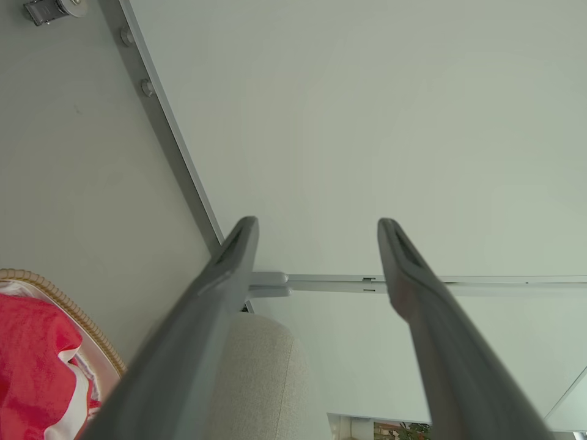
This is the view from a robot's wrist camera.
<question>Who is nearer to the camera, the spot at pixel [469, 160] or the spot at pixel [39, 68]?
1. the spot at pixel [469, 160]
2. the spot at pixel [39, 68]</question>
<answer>2</answer>
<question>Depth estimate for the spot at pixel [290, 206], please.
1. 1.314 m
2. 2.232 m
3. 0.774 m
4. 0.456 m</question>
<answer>3</answer>
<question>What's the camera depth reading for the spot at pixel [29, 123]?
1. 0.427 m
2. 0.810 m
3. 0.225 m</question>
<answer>1</answer>
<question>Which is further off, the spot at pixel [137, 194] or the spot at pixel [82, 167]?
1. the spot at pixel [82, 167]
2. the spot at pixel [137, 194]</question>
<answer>2</answer>
